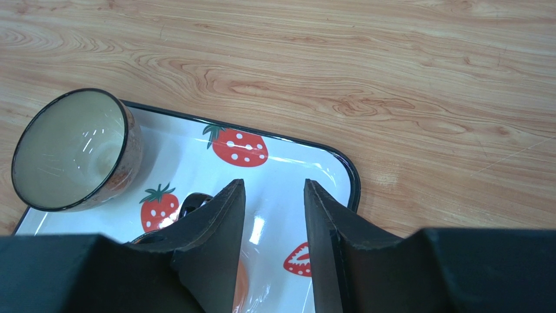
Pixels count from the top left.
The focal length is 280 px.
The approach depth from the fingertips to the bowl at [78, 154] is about 125 millimetres.
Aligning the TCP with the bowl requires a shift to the left.
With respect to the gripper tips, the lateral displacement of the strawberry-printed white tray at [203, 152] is 80 millimetres to the left.
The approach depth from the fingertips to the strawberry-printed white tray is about 121 millimetres.
